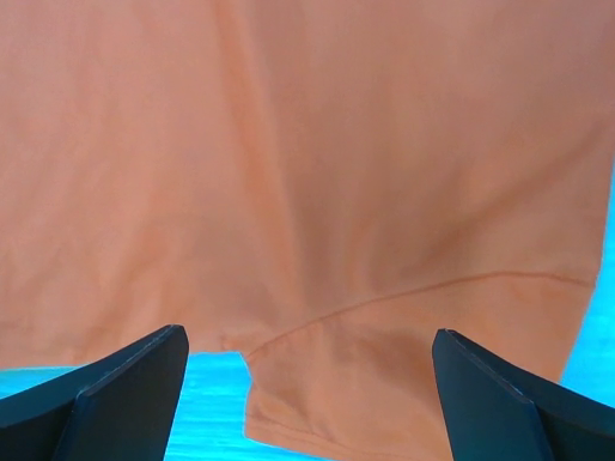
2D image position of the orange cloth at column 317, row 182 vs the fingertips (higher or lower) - Higher.
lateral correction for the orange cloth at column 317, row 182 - Right: 0.3cm.
